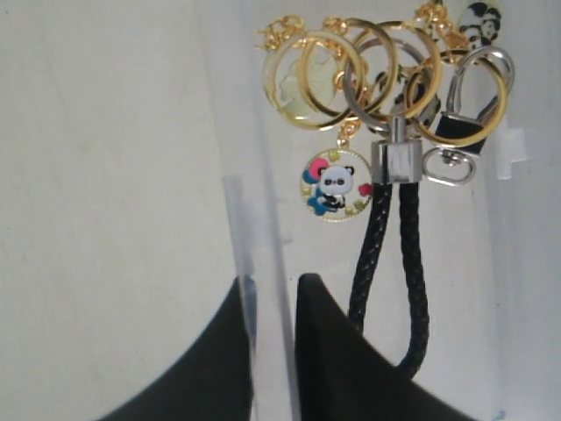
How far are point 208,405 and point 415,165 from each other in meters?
0.097

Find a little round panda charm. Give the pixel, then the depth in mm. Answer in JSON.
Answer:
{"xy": [337, 186], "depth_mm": 144}

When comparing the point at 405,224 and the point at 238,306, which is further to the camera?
the point at 405,224

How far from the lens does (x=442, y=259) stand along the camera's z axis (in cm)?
24.4

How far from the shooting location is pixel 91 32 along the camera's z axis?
217 millimetres

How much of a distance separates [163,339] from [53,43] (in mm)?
165

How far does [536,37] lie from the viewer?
0.734 feet

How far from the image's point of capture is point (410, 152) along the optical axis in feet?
0.435

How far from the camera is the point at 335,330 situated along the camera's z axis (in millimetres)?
88

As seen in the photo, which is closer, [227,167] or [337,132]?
[337,132]

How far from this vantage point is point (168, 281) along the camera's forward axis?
0.238 metres

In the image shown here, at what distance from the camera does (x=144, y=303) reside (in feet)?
0.785

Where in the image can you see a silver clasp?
(478, 89)

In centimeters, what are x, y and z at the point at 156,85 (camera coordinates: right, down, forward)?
(-6.3, -5.5, 22.2)

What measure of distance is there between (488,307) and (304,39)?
0.641 feet

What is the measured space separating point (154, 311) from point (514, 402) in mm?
215

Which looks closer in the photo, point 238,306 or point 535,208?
point 238,306

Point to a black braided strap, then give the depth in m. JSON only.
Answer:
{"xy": [389, 262], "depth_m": 0.241}

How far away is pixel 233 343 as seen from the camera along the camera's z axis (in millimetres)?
83

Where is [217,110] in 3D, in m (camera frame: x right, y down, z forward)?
(-0.032, -0.042, 0.223)
